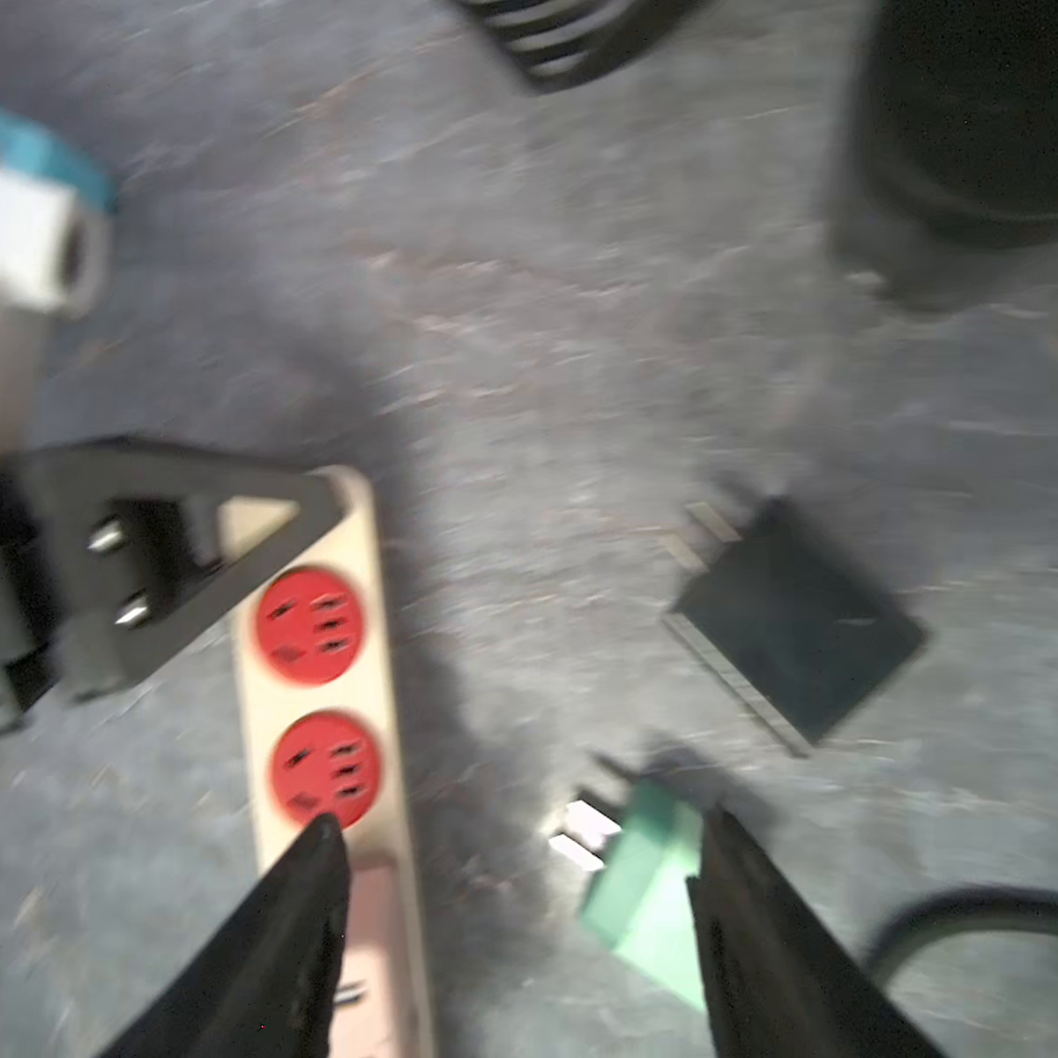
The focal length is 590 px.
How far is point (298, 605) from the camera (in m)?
0.193
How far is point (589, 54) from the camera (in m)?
0.170
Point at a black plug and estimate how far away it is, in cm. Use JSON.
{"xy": [801, 622], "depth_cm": 15.9}
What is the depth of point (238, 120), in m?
0.249
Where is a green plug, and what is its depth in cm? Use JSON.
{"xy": [647, 880], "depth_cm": 17.2}
